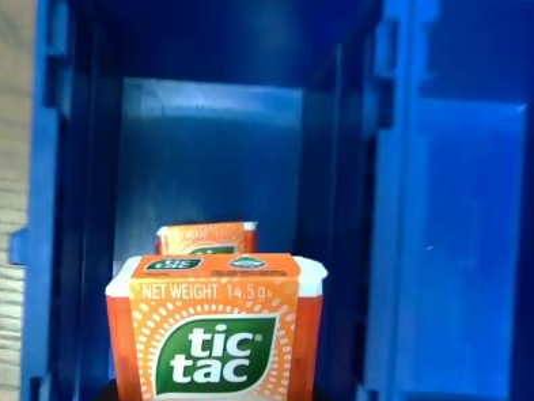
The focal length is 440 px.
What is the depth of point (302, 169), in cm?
19.0
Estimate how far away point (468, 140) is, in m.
0.194
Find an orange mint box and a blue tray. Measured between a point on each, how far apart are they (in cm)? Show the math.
Orange mint box: pixel (214, 313), depth ≈ 7.4 cm
Blue tray: pixel (416, 129), depth ≈ 11.3 cm
Gap across the image ≈ 6.7 cm
Depth gap = 11.3 − 7.4 = 3.9 cm
Total distance = √(gap across the image² + depth gap²) = √(6.7² + 3.9²) = 7.8 cm
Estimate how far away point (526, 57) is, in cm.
15.1
